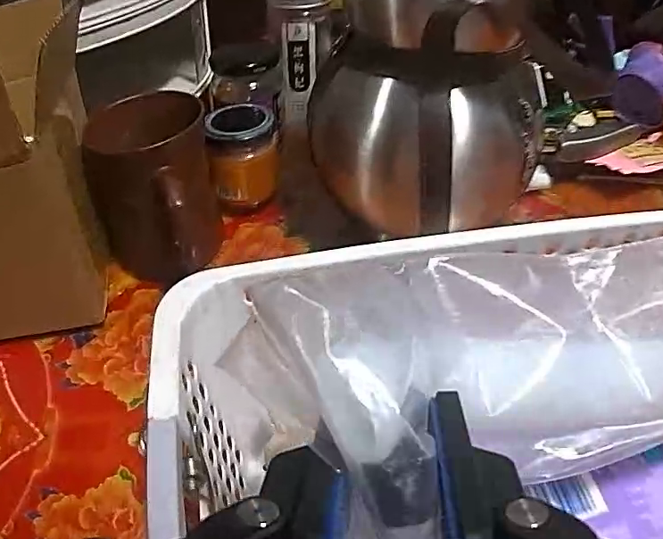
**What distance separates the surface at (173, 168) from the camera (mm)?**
approx. 330mm

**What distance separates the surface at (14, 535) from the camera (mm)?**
approx. 248mm

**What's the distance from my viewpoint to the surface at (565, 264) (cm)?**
approx. 14.0cm

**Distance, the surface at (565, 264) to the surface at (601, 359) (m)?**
approx. 0.029m

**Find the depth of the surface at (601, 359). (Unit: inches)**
approx. 4.9in

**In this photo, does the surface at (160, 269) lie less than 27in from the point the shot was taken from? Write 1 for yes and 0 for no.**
1

